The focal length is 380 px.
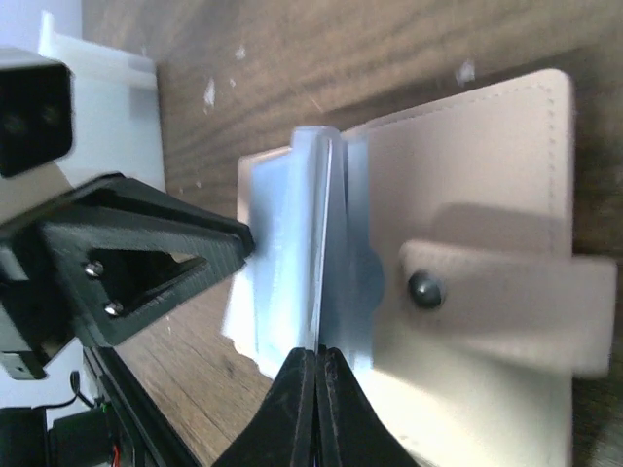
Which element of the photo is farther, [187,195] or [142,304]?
[187,195]

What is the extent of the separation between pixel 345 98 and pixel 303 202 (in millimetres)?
47

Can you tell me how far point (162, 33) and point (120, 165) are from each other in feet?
0.389

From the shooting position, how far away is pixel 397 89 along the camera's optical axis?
12.7cm

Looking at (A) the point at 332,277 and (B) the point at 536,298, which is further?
(A) the point at 332,277

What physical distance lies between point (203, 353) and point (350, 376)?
209mm

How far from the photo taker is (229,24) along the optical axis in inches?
8.62

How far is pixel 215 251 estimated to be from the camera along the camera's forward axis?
0.162m

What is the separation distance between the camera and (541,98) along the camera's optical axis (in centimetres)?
8.7

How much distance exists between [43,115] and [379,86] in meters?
0.140

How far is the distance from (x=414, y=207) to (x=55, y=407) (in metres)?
0.520

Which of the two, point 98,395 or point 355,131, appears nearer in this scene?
point 355,131

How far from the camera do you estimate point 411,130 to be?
0.118 metres

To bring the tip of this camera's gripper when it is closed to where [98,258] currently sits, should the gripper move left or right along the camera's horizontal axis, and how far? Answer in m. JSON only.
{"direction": "left", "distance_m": 0.093}

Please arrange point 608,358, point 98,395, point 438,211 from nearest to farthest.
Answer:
1. point 608,358
2. point 438,211
3. point 98,395

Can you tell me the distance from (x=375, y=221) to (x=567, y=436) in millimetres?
76

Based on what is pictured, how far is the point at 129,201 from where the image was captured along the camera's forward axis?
0.583 feet

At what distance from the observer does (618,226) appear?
82 millimetres

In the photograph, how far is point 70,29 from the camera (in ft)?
2.164

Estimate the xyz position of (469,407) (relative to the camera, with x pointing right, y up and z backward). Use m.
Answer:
(0.044, -0.048, -0.104)

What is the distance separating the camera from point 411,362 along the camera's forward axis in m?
0.118

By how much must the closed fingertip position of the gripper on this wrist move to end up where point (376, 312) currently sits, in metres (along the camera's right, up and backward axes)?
(0.021, 0.008, -0.034)

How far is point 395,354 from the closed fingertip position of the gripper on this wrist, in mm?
38

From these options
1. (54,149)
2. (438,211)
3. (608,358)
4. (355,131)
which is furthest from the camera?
(54,149)

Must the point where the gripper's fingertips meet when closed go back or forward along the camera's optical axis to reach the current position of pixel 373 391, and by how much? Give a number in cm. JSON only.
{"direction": "forward", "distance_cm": 3.6}

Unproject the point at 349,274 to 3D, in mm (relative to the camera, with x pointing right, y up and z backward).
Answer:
(14, -15, -135)

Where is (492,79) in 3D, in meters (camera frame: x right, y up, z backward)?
(0.050, 0.042, -0.102)
